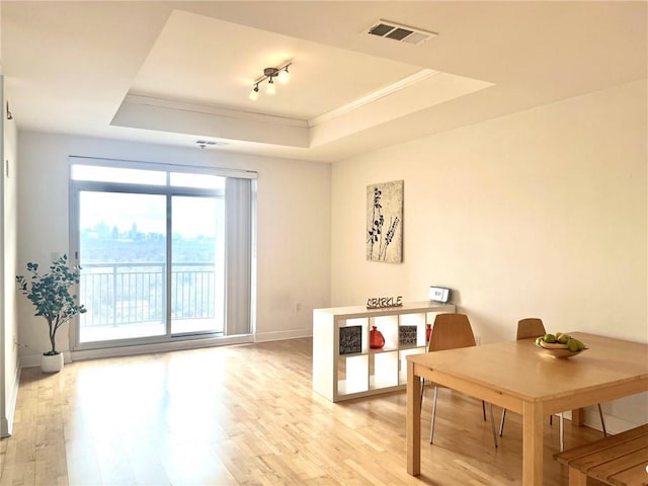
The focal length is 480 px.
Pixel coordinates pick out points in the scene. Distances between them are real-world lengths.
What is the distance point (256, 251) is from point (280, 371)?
6.41 ft

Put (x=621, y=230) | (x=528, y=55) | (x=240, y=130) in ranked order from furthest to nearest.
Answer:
1. (x=240, y=130)
2. (x=621, y=230)
3. (x=528, y=55)

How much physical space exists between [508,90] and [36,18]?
3.13m

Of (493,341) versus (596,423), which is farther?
(493,341)

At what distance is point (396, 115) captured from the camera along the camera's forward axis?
4.50m

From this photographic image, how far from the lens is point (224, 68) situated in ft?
13.5

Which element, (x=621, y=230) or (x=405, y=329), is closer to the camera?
(x=621, y=230)

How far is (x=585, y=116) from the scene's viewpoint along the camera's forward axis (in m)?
3.71

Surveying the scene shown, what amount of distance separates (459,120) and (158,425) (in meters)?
3.73

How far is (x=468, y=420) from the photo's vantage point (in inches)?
146

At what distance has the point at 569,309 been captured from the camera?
3830mm

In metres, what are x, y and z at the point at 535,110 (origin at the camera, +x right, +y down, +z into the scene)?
(1.81, -1.13, 4.09)

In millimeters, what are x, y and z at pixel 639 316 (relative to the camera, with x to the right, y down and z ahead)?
(2234, 520, 3373)

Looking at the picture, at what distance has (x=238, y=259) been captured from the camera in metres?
6.48

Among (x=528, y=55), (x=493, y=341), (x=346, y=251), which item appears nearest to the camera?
(x=528, y=55)

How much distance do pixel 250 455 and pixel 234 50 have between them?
2.95 m

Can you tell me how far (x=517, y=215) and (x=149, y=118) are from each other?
3.84 metres

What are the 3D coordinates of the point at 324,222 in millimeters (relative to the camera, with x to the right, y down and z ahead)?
(8, -309, 7094)

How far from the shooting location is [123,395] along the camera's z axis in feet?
14.0

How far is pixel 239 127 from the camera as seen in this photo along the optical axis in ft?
18.3

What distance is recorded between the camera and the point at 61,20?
2.54 meters

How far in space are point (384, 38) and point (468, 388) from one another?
1981mm

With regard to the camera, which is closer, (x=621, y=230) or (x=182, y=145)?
(x=621, y=230)
